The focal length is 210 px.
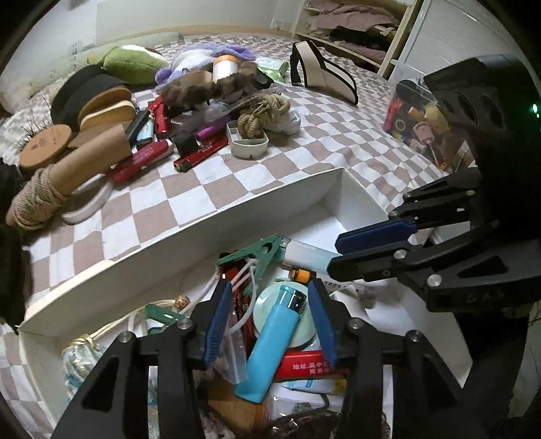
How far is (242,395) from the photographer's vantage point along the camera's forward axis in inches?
3.82

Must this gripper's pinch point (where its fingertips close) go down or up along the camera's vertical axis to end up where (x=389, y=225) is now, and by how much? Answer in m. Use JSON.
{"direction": "up", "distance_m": 0.039}

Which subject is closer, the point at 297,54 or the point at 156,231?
the point at 156,231

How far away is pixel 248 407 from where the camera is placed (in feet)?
0.322

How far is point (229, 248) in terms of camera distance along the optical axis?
0.167 meters

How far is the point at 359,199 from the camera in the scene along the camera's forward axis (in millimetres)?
183

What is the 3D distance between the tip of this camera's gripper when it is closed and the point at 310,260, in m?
0.052

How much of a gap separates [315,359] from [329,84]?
58.8 cm

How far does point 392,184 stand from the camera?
271mm

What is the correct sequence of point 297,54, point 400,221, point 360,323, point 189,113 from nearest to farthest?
point 360,323 → point 400,221 → point 189,113 → point 297,54

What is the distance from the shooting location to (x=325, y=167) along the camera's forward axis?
253 millimetres

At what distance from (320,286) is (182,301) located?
0.092 metres

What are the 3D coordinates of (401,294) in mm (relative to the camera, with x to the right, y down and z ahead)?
(138, 66, 177)

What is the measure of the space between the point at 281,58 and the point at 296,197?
2.778 ft

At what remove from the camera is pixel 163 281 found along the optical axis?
0.138 metres

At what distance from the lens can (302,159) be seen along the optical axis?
262 millimetres

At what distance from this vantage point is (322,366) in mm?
111

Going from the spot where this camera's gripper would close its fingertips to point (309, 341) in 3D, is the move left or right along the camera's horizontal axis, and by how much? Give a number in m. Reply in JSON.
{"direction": "right", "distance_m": 0.031}

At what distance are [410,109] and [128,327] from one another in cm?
62.4

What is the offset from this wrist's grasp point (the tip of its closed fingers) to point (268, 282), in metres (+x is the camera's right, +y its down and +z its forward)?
(0.000, 0.006, 0.031)

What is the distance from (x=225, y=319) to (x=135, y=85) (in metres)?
0.554

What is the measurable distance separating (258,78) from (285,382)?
1.609 feet

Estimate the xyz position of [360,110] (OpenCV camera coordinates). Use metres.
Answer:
(0.251, -0.328, 0.454)

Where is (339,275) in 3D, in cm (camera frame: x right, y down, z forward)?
(4.5, 2.8, 12.5)

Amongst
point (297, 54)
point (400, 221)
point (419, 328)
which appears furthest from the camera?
point (297, 54)

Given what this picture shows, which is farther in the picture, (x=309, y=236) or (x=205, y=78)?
(x=205, y=78)

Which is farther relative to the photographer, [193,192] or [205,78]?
[205,78]
